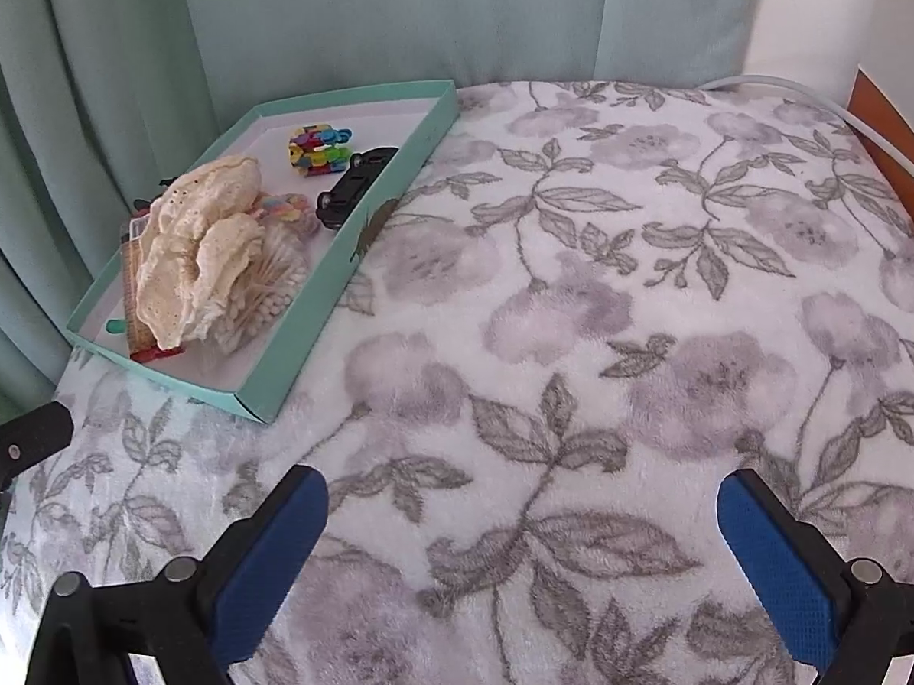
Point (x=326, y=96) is 29mm above the bed.
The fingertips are 48mm off the bed.
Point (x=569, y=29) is 57mm above the bed.
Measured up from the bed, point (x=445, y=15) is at 81mm.
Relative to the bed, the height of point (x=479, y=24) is 67mm.
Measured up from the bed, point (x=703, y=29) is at 61mm.
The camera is 172mm above the bed.
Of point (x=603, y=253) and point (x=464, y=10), point (x=603, y=253) is lower.
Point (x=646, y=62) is 25mm above the bed.
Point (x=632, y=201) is 0mm above the bed.
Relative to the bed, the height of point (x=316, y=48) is 75mm.
